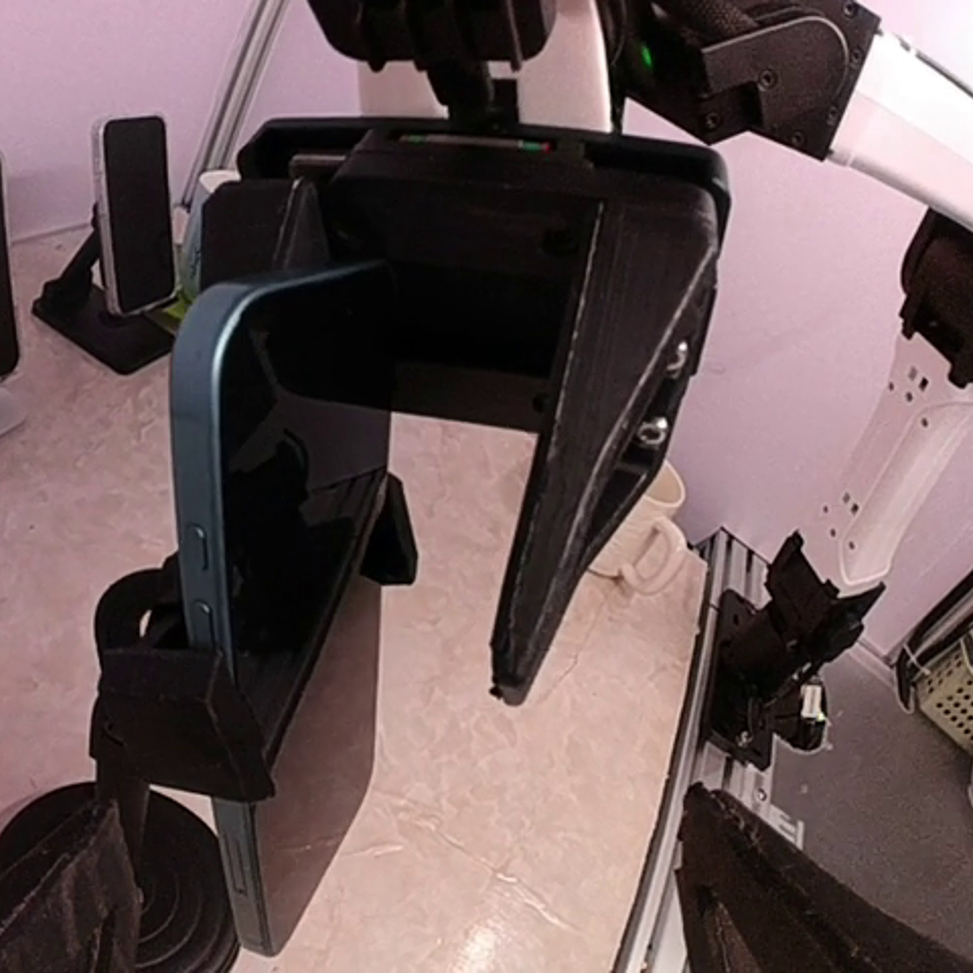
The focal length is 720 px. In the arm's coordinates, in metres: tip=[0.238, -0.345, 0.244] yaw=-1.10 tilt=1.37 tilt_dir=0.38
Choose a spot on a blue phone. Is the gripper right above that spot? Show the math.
Blue phone: at (280, 369)
Going straight down, the gripper lands: below the picture
Error right in the picture ≈ -0.035 m
Error up in the picture ≈ 0.048 m
Picture right, in the arm's axes = (cos(yaw), sin(yaw)) = (cos(-1.10), sin(-1.10)) = (0.454, -0.891)
Picture up, in the arm's axes = (-sin(yaw), cos(yaw)) = (0.891, 0.454)
Move = error right × picture right + error up × picture up = -0.035 × (0.454, -0.891) + 0.048 × (0.891, 0.454) = (0.027, 0.053) m
Goal = tip + move = (0.238, -0.345) + (0.027, 0.053) = (0.265, -0.292) m
Distance to move = √(0.027² + 0.053²) = 0.059 m
Lined up (within 0.02 m)? 0.059 ≥ 0.02, so no
